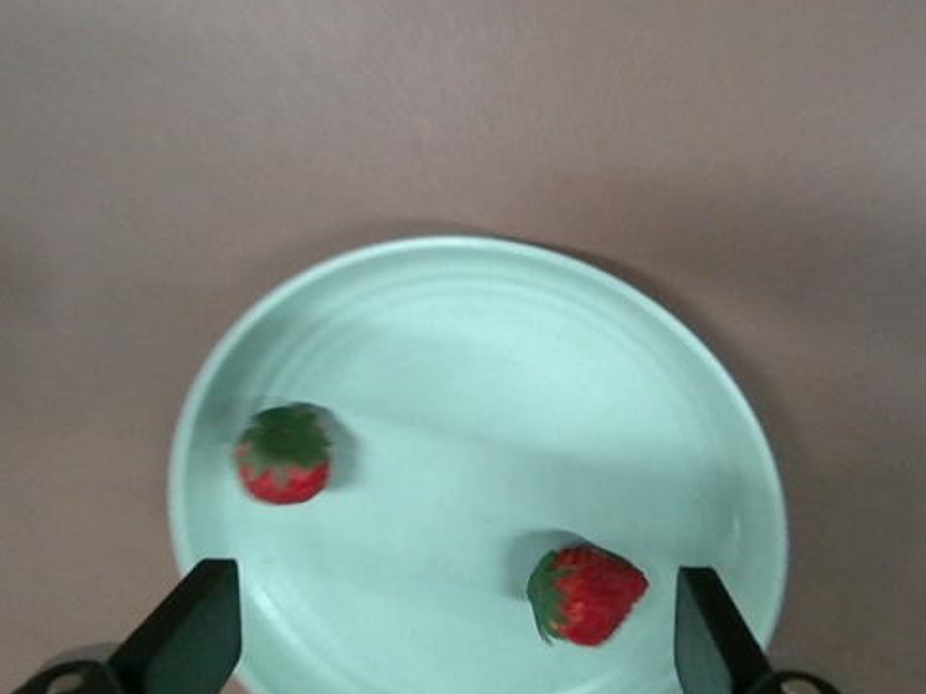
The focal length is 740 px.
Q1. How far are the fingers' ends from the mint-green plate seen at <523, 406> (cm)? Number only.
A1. 9.9

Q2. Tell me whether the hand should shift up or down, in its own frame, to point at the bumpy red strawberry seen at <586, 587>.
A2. down

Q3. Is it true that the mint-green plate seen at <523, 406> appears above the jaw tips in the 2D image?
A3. Yep

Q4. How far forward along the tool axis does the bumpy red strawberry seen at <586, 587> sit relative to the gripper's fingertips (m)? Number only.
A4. 0.081

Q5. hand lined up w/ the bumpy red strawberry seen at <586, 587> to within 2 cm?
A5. Nope

